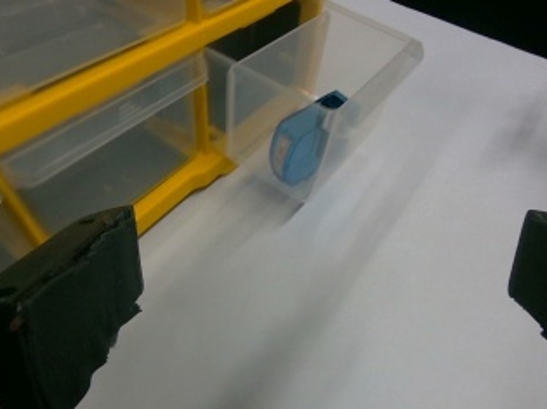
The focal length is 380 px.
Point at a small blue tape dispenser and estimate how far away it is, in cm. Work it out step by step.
Pixel: (301, 134)
Edge pixels: (280, 124), (325, 143)
Size in pixels = sqrt((325 - 280)**2 + (143 - 124)**2) = 49 px
True size ~ 3.0 cm
Distance from the camera = focal length * true size / size in pixels = 380 * 3.0 / 49 = 23.3 cm
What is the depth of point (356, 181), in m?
0.313
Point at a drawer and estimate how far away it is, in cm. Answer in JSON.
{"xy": [94, 163], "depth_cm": 19.5}
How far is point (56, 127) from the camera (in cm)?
15.9
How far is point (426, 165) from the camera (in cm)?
33.7
